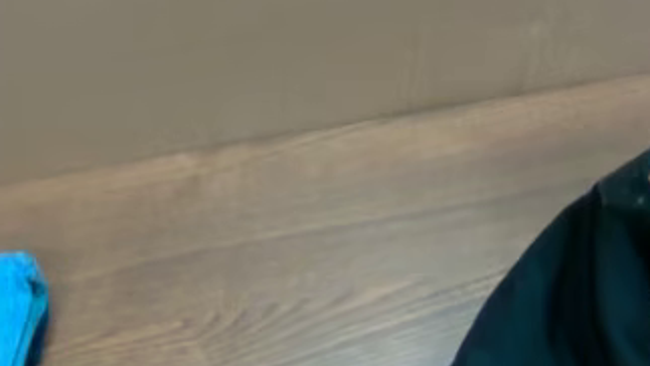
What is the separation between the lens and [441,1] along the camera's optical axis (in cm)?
76.7

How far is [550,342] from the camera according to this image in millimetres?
518

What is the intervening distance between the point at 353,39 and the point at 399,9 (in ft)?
0.199

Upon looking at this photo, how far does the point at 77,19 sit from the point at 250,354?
395 mm

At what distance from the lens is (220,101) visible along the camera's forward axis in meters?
0.803

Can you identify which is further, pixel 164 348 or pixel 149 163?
pixel 149 163

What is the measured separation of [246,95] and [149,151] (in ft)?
0.491

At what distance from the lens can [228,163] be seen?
0.833 metres

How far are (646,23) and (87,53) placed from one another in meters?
0.669

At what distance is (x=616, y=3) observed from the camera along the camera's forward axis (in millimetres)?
823

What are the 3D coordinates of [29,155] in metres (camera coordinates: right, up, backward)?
(-0.375, 0.035, -0.801)

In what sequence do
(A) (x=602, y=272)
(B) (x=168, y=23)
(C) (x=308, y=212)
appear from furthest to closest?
(C) (x=308, y=212)
(B) (x=168, y=23)
(A) (x=602, y=272)

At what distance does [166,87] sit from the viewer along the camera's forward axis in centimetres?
77.1

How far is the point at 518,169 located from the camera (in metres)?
0.805

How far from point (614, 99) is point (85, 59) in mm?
654

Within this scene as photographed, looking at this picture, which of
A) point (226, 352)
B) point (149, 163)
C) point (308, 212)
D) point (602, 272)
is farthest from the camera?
point (149, 163)

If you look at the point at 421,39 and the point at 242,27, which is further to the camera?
the point at 421,39

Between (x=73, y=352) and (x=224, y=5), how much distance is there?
404 millimetres

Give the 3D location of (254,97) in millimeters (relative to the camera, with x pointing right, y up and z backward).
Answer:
(-88, 104, -809)

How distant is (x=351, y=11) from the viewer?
2.465 feet

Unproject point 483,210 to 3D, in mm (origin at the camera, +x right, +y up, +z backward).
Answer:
(179, -32, -766)

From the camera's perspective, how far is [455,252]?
0.728 metres
